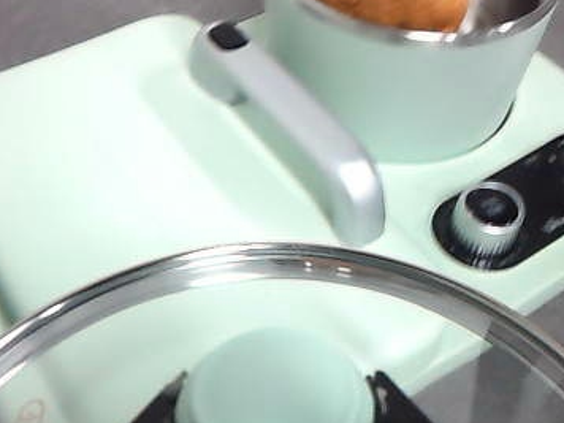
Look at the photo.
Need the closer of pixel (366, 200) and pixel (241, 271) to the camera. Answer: pixel (241, 271)
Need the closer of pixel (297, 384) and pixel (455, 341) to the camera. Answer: pixel (297, 384)
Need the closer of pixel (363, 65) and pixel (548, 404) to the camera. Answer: pixel (548, 404)
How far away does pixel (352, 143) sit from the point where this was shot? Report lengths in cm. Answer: 31
